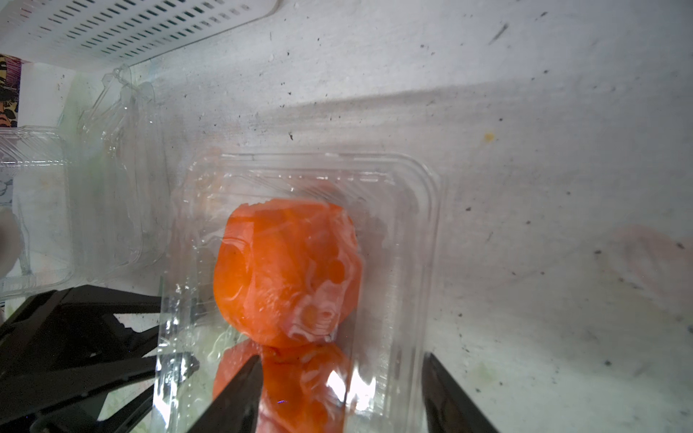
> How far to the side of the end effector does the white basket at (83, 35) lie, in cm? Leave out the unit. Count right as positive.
-23.0
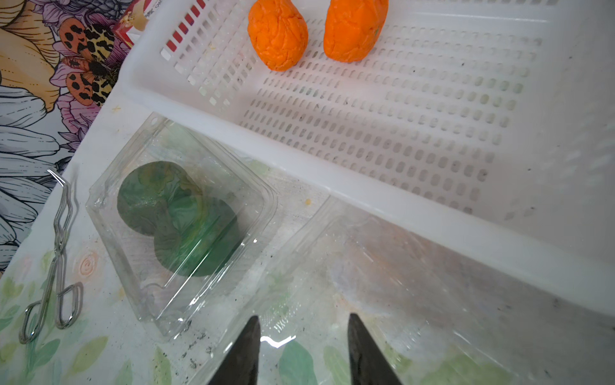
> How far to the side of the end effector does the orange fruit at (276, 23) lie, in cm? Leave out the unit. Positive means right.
-2.9
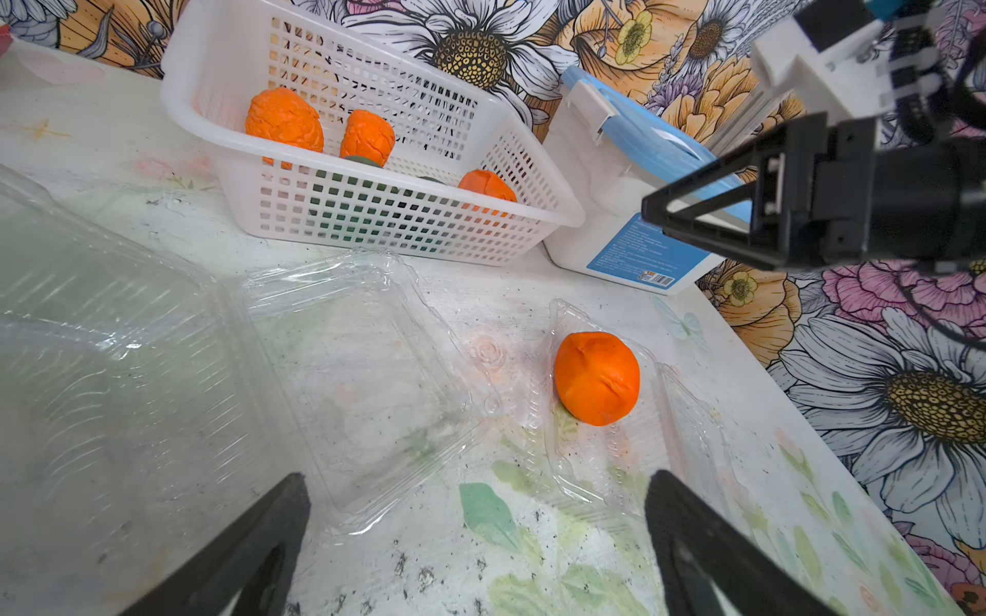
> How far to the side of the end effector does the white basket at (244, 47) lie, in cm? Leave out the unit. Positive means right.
-22.9
